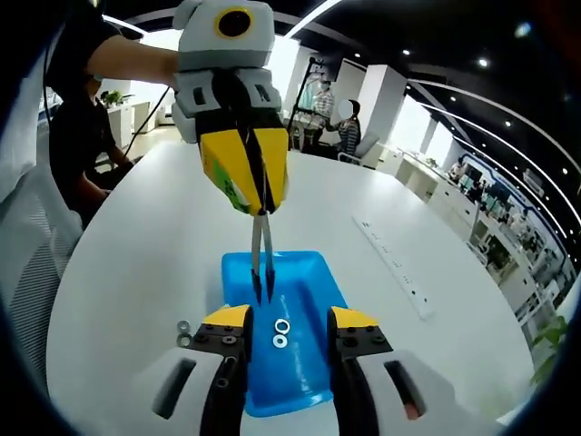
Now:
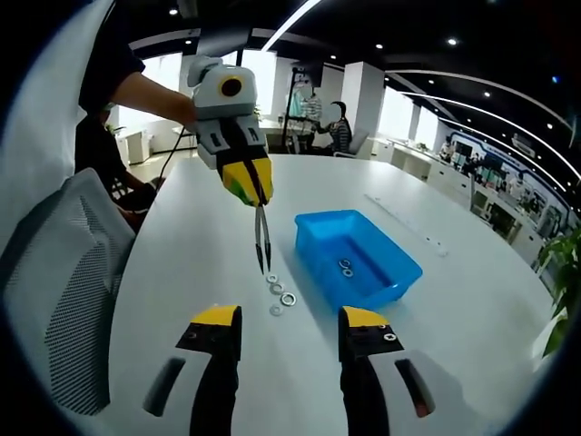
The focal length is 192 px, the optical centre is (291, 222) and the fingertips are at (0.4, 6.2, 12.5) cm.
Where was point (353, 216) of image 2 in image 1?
[313, 259]
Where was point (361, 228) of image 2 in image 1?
[318, 276]
